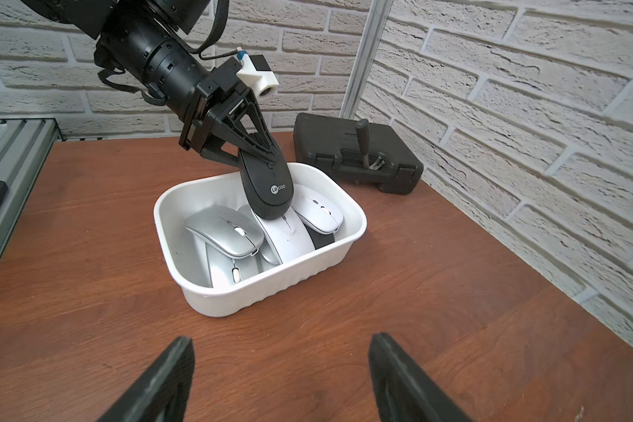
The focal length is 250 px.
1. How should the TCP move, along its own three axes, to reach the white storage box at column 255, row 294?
Left by 31 millimeters, then down by 102 millimeters, then forward by 132 millimeters
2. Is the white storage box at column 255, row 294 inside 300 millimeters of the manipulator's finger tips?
Yes
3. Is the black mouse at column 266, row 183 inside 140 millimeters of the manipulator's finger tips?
No
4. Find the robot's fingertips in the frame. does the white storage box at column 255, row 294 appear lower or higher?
Higher
